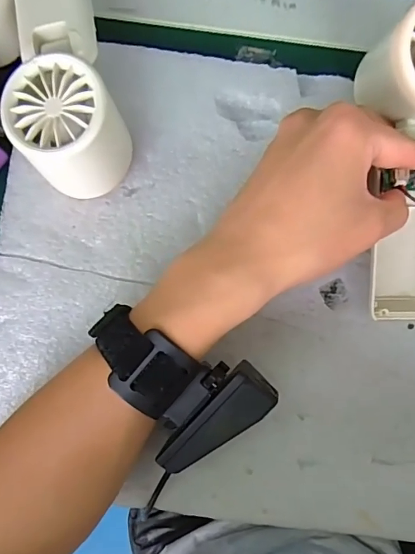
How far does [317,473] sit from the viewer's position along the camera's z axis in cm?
25.2

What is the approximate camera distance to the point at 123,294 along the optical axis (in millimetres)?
268

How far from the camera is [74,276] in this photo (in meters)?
0.27

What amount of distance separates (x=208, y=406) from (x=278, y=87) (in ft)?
0.67

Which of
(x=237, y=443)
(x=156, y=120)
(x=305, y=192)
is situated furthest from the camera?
(x=156, y=120)

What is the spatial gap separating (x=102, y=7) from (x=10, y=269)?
174 millimetres

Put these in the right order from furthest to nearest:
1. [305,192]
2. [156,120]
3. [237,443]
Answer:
[156,120] > [237,443] > [305,192]

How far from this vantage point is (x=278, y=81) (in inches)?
11.69

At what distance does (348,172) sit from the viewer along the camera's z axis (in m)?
0.21

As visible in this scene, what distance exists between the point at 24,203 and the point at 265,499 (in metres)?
0.23

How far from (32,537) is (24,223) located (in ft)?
0.59

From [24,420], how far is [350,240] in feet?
0.61

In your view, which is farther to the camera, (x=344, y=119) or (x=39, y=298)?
(x=39, y=298)

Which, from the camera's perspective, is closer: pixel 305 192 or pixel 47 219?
pixel 305 192

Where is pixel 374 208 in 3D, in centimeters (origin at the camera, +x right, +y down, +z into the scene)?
(8.0, -3.1, 22.3)

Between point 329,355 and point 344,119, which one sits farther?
point 329,355

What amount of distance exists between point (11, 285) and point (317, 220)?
18.3cm

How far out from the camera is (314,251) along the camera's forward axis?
0.21m

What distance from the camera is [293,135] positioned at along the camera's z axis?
0.724 feet

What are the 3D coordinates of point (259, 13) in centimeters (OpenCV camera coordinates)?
(3.3, -16.7, 31.6)

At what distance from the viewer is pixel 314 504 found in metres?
0.25

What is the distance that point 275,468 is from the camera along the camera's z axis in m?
0.25

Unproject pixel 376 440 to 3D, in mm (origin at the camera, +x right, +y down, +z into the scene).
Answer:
(103, 100, 259)
